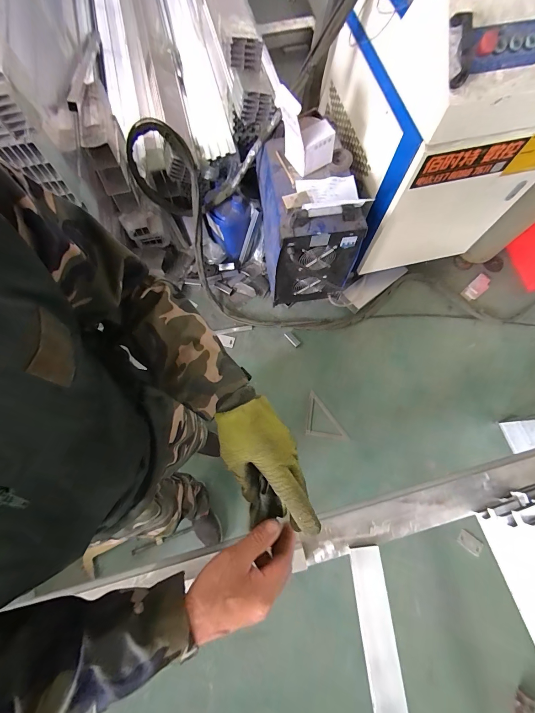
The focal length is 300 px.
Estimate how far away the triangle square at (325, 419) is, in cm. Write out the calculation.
Edge pixels: (310, 391), (347, 439)
Actual size ≈ 27.5 cm
Apparent size = √((347 - 310)² + (439 - 391)²) = 61 px
Depth = focal length × actual size / apparent size = 300 × 27.5 / 61 = 135.2 cm
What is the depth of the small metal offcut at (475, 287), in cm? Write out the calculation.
Edge pixels: (465, 299), (488, 276)
Actual size ≈ 16.4 cm
Apparent size = √((488 - 465)² + (299 - 276)²) = 33 px
Depth = focal length × actual size / apparent size = 300 × 16.4 / 33 = 149.1 cm
